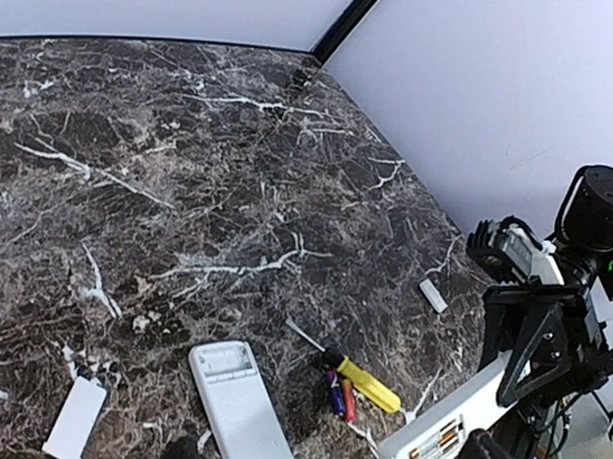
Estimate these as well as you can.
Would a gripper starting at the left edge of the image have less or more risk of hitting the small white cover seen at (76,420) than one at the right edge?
more
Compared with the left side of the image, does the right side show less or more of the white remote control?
more
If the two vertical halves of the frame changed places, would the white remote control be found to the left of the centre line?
yes
